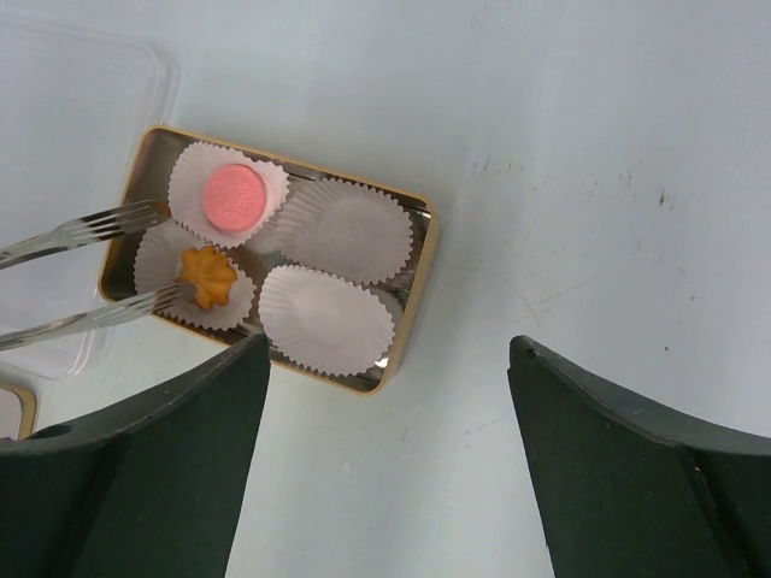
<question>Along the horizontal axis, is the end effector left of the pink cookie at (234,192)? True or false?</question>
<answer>False</answer>
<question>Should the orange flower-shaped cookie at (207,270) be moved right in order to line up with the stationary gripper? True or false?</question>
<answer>True</answer>
